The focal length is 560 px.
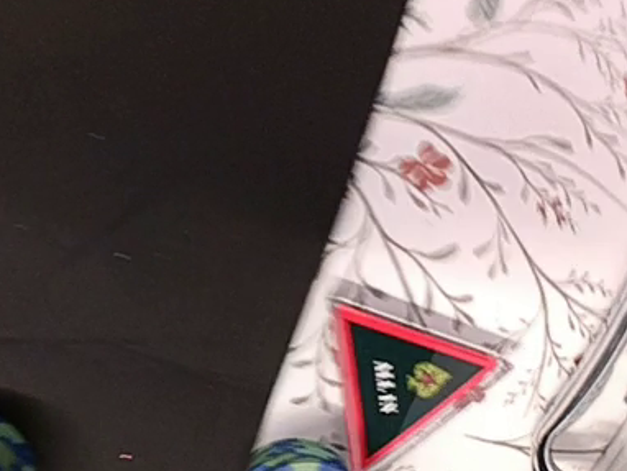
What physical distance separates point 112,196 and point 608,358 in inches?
7.05

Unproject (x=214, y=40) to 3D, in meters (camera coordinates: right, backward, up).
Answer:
(-0.030, -0.166, 0.061)

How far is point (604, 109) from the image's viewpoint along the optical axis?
17.9 centimetres

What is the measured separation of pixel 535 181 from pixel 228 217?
10.3 centimetres

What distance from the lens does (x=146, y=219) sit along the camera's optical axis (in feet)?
0.560

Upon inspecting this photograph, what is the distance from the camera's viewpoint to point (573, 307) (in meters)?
0.186

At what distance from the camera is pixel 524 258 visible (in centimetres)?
18.3

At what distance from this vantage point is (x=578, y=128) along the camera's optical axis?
0.179 metres

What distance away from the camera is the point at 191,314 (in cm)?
17.5

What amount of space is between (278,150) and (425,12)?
0.218 ft

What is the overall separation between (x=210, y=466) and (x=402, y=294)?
90 mm

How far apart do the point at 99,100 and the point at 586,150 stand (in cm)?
16.4

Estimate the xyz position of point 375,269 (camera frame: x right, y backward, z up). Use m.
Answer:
(0.020, -0.179, -0.011)

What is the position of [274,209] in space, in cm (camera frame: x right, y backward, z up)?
(-1.2, -17.3, 0.8)

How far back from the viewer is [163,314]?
0.572 feet

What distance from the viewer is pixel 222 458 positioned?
7.16 inches

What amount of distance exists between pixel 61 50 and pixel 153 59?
32 mm

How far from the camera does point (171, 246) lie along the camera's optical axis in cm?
17.2
